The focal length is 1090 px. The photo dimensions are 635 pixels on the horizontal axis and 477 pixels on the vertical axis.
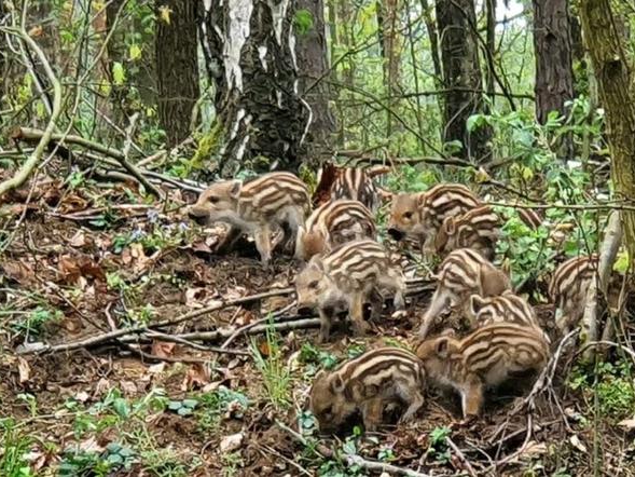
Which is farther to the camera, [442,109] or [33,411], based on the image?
[442,109]

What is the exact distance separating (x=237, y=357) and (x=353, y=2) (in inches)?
515

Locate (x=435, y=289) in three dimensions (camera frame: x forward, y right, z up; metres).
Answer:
(7.19, 0.78, -0.34)

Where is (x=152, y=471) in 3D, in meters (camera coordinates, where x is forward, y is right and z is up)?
(5.35, -0.81, -1.14)

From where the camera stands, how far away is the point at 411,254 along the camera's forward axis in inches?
318

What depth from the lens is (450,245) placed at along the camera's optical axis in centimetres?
753

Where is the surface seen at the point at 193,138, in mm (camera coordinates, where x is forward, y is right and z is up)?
(9453, -1079, 868)

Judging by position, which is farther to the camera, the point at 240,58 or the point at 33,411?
the point at 240,58

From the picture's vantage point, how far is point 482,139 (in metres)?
13.9

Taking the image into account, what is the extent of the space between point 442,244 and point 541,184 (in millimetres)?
1014

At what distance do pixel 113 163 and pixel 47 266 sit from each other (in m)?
1.84

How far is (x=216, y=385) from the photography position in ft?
20.3

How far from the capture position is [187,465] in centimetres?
542

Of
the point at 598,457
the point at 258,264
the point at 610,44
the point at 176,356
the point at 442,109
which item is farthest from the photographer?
the point at 442,109

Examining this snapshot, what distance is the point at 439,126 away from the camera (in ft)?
54.8

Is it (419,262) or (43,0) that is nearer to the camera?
(419,262)

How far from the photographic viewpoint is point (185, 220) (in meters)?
8.27

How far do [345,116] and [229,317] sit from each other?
37.2 feet

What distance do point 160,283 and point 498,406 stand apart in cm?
272

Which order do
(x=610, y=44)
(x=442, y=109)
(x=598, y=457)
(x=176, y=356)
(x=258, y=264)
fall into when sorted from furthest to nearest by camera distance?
(x=442, y=109)
(x=258, y=264)
(x=176, y=356)
(x=598, y=457)
(x=610, y=44)

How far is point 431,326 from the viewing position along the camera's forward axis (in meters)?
6.64

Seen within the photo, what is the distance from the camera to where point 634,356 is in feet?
16.3

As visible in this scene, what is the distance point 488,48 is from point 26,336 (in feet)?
25.1
